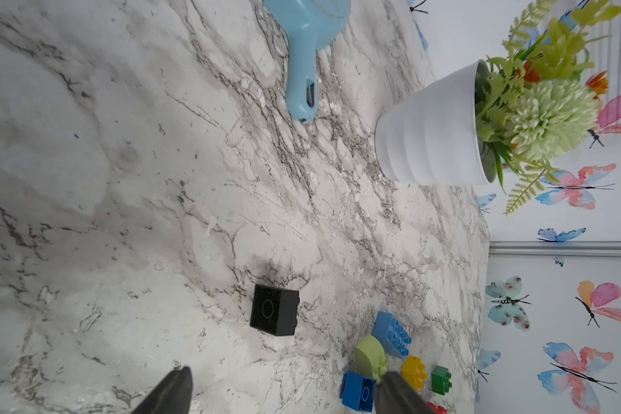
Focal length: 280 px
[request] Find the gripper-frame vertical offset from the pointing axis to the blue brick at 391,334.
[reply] down 17.8 centimeters
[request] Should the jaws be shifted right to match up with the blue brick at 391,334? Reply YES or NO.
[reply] YES
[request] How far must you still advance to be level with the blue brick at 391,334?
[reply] 18.5 centimeters
